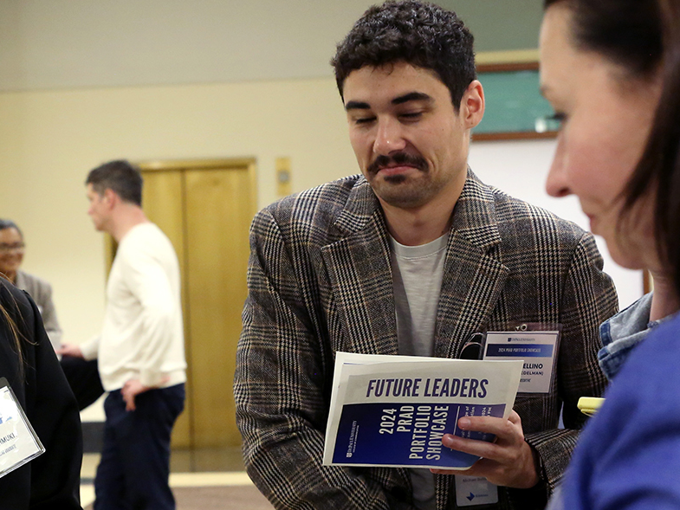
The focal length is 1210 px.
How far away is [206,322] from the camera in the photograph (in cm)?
1022

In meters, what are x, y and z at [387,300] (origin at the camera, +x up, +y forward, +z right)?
(-0.07, 1.85, 0.07)

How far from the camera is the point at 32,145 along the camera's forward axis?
33.7 feet

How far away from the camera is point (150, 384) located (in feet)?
16.1

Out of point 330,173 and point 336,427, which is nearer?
point 336,427

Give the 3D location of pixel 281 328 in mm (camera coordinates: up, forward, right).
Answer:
(-116, 1898, -92)

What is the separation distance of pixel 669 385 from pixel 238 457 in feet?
30.1

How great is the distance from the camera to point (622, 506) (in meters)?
0.72

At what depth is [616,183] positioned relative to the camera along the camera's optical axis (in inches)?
32.4

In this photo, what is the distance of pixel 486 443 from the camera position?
167 cm

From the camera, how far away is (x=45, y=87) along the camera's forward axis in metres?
10.3

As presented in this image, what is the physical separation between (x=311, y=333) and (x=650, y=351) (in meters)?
1.20

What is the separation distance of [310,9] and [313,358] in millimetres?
8543

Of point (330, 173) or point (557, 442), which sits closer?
point (557, 442)

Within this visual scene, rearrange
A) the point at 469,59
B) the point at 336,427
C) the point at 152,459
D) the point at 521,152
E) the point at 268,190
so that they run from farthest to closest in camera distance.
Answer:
the point at 268,190
the point at 521,152
the point at 152,459
the point at 469,59
the point at 336,427

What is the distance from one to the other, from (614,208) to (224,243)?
31.1 ft

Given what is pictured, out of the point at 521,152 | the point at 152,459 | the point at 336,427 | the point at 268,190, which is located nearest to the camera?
the point at 336,427

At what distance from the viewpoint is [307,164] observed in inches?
404

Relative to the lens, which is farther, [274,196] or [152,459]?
[274,196]

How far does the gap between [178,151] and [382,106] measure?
8536 millimetres

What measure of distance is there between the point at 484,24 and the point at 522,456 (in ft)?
27.3

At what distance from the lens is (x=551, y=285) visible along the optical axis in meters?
1.88

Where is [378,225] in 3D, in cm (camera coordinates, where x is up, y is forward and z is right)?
(5, 190, 6)
